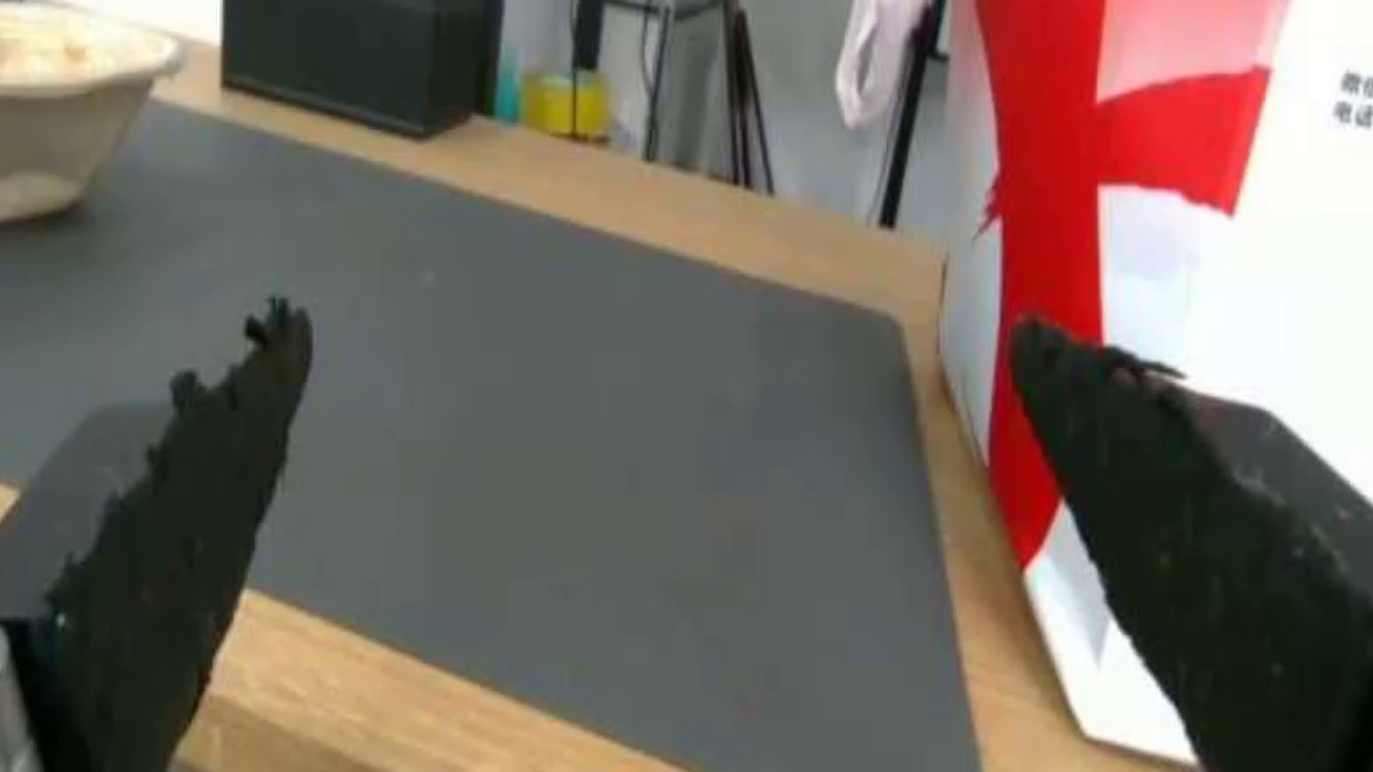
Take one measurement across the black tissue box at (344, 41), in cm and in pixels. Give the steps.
Real size ≈ 24.2 cm
Opposite edges: (223, 15), (480, 72)
Size in pixels = √((480 − 223)² + (72 − 15)²) = 263 px
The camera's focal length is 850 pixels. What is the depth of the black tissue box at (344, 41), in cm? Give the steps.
Distance from the camera = focal length × real size ÷ size in pixels = 850 × 24.2 ÷ 263 = 78.2 cm
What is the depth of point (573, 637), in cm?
28.7
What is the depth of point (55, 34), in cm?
51.1
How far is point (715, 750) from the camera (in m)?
0.26
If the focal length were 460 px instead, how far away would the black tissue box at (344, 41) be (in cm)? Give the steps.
Distance from the camera = focal length × real size ÷ size in pixels = 460 × 24.2 ÷ 263 = 42.3 cm
